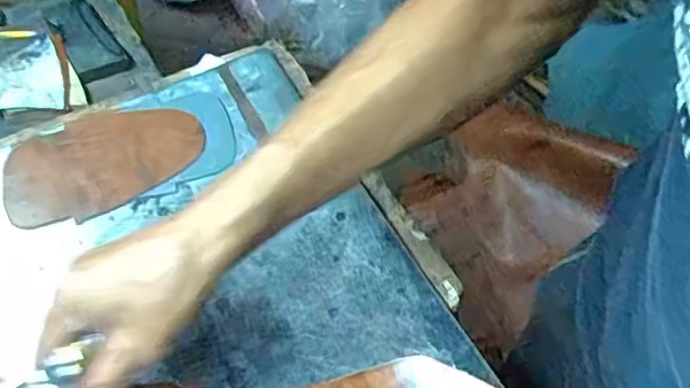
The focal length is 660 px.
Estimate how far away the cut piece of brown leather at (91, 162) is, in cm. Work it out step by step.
Edge pixels: (3, 207), (193, 115)
Real span ≈ 17.5 cm
Span in the image = √((193 - 3)² + (207 - 115)²) = 211 px
Distance = focal length × real span / span in the image = 660 × 17.5 / 211 = 54.7 cm
